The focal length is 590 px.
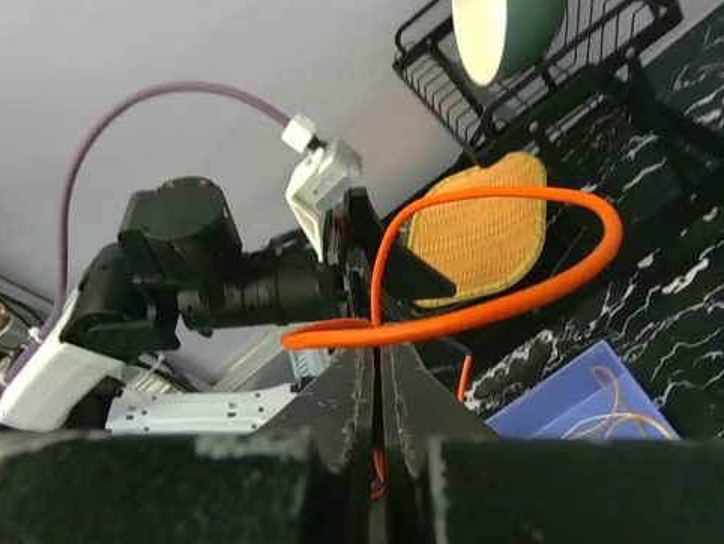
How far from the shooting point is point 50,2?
1.948 ft

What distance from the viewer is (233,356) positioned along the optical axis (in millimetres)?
968

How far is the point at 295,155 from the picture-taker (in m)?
0.776

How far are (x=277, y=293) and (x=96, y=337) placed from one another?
13.9 centimetres

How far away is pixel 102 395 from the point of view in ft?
2.004

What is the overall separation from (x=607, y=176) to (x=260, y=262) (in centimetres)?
48.2

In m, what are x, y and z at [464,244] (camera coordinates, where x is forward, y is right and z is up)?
(0.724, 0.127, 0.034)

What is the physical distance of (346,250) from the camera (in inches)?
16.21

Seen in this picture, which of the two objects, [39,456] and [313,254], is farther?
[313,254]

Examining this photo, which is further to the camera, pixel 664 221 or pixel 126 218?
pixel 664 221

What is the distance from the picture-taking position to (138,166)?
72.7 centimetres

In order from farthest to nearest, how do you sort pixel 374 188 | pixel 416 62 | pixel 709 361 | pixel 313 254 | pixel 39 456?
pixel 374 188 → pixel 416 62 → pixel 709 361 → pixel 313 254 → pixel 39 456

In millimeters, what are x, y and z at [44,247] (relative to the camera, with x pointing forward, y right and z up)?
(757, -403, 32)

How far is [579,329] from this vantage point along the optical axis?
2.063ft

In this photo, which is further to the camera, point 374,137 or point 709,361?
point 374,137

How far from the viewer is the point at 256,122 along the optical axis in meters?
0.733

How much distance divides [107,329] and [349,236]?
18.5 cm

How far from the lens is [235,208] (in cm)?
80.0

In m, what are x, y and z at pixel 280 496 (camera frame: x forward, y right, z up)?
(0.035, -0.005, -0.013)

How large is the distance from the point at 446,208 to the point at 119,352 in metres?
0.465

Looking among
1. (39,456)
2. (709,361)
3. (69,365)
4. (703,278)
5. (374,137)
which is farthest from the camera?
(374,137)

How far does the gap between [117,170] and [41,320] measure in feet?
0.773

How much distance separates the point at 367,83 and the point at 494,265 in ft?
0.927
